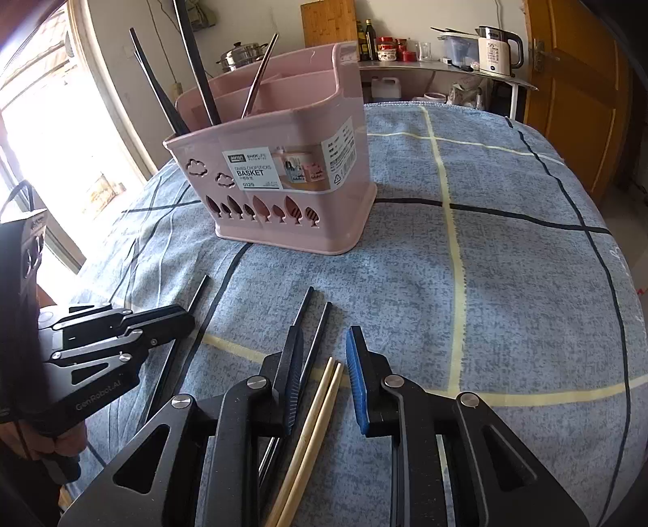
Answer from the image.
how far away is the surface at <198, 250> from the surface at <162, 183>
Round it. -> 28 cm.
From the viewpoint of this shot, is the surface at <198, 250> under 50 cm away? -> Yes.
What distance separates the surface at <464, 206> from the camera? Round it. -> 19 cm.
Give me the range from the camera to the surface at <162, 183>. Round it. -> 37 cm.
Is the surface at <206, 332> farther from the camera than the surface at <393, 353>, or is it the other way around? -> The surface at <206, 332>.
